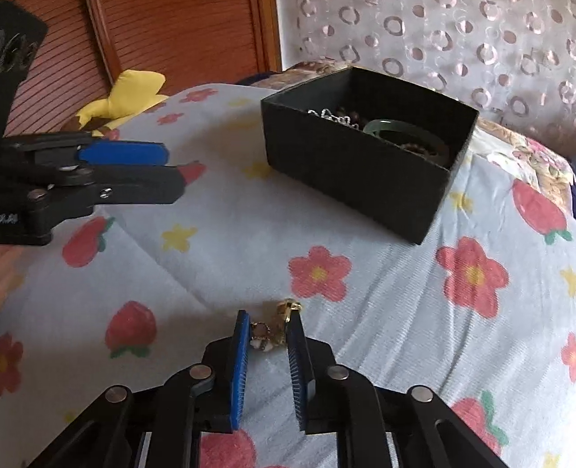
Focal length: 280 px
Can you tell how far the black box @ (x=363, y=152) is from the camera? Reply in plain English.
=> From the lens, the black box @ (x=363, y=152) is about 14.2 cm away.
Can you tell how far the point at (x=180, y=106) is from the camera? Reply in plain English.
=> From the lens, the point at (x=180, y=106) is about 33.0 cm away.
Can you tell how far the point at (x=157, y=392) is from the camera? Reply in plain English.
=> From the lens, the point at (x=157, y=392) is about 6.3 cm away.
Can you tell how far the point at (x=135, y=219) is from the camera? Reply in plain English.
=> From the lens, the point at (x=135, y=219) is about 18.4 cm away.
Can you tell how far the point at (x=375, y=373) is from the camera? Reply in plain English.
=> From the lens, the point at (x=375, y=373) is about 11.0 cm away.
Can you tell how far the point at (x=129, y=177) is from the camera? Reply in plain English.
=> From the lens, the point at (x=129, y=177) is about 10.3 cm away.
